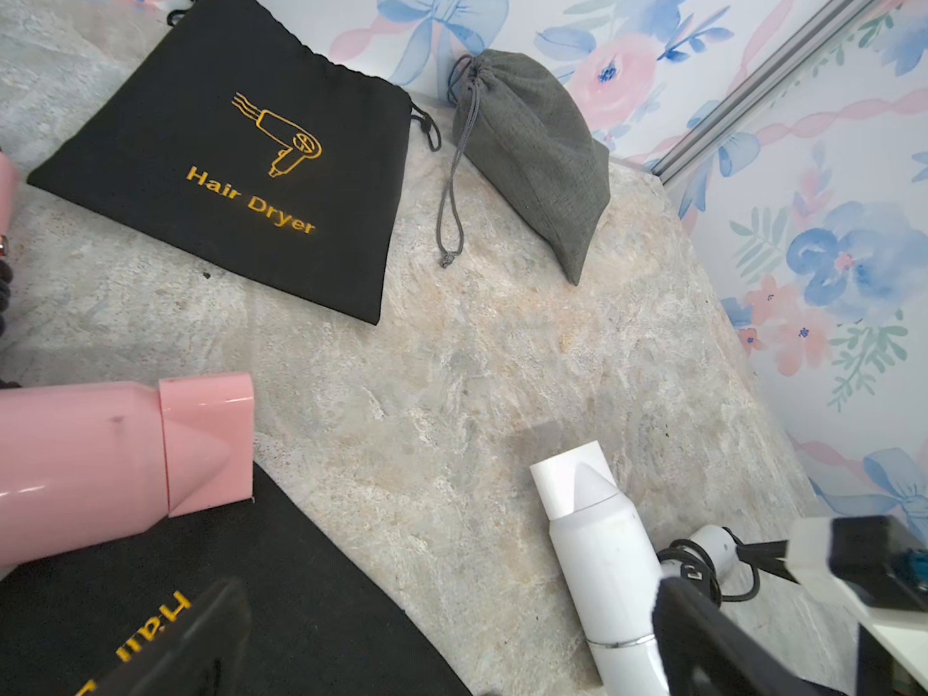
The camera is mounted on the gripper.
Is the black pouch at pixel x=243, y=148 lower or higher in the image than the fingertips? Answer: In the image, the black pouch at pixel x=243, y=148 appears higher than the fingertips.
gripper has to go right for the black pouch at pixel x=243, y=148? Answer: no
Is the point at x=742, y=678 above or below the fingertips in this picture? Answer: In the picture, the point at x=742, y=678 is below the fingertips.
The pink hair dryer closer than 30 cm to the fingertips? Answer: yes
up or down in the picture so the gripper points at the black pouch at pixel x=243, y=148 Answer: Nudge it up.
